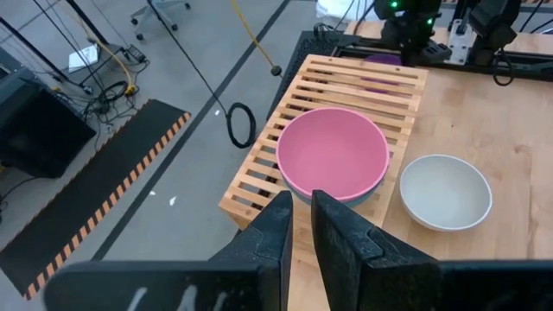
**Question:** When you look at this photo, can you tell me which of the two, the surface at (359, 107) or the surface at (390, 26), is positioned farther away from the camera that took it?
**Answer:** The more distant is the surface at (390, 26).

**Question:** Is the surface at (409, 248) farther from the camera than the surface at (114, 190)? Return a boolean.
**Answer:** False

**Question:** Depth to the surface at (20, 106), please. Roughly is fine.
**Answer:** Maybe 1.8 m.

**Question:** Can you tell how far the surface at (66, 166) is from the camera? Roughly is fine.
**Answer:** 2.1 m, roughly.

**Question:** Straight-line distance, the surface at (390, 26) to the surface at (409, 248)? Roughly is fine.
**Answer:** About 0.7 m.

**Question:** Guess how far the surface at (17, 68) is from the lens. Roughly is fine.
**Answer:** It's 2.0 m away.

